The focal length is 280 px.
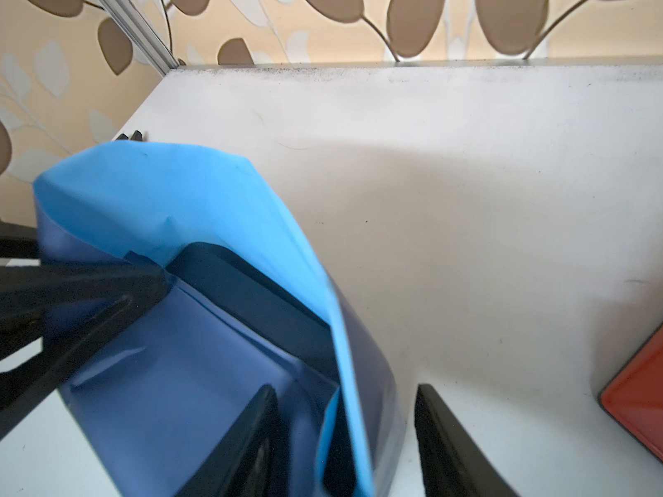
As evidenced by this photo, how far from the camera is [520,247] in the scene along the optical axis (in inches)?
8.56

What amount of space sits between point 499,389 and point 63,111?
0.76 meters

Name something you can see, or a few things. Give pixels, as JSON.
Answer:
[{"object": "gift box", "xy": [249, 296]}]

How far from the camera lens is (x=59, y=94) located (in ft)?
1.68

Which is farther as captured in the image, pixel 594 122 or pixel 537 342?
pixel 594 122

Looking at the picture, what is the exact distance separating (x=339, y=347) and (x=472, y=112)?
1.020 feet

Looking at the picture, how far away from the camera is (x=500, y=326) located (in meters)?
0.20

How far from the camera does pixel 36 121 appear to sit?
498 mm

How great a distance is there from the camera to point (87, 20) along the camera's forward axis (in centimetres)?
51.9

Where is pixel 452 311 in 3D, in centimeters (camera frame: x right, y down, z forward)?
(9.6, 4.6, 21.5)

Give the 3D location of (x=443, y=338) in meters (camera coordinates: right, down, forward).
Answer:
(0.086, 0.064, 0.209)

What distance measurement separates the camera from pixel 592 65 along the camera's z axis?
266 mm

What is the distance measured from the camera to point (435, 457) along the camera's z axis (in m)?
0.08

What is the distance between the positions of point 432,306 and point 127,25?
0.74 metres

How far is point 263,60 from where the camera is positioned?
0.51 m

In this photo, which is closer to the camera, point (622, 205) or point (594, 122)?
point (622, 205)

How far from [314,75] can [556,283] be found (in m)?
0.40

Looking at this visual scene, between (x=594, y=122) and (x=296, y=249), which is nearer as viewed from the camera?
(x=296, y=249)
